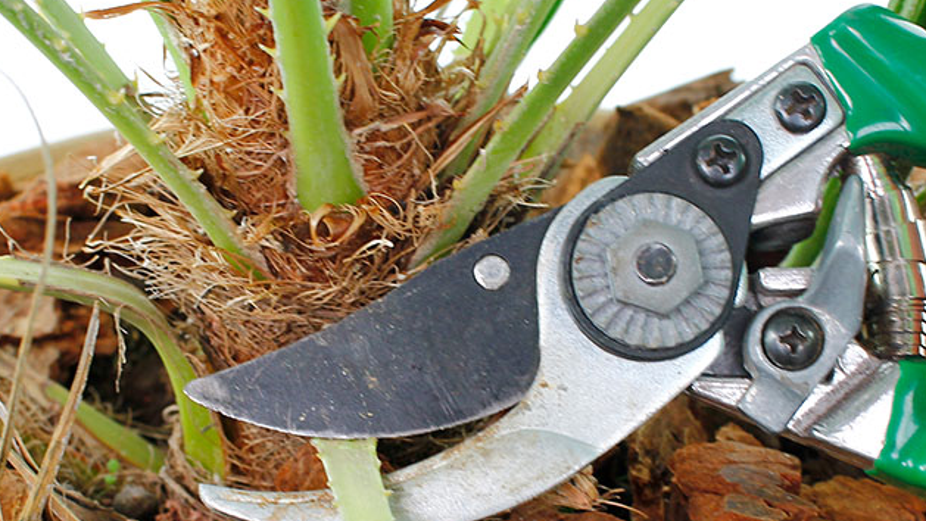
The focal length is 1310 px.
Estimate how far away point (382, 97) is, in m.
0.177
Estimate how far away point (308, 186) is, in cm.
17.6
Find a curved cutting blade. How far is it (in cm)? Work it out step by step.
Pixel: (514, 436)
Opposite edges: (231, 515), (717, 334)
Size in the image = √((717 - 231)² + (515 - 334)²) = 519 px
True size ≈ 6.8 cm
Distance from the camera = focal length · true size / size in the image = 1310 · 6.8 / 519 = 17.2 cm
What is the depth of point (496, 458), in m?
0.172
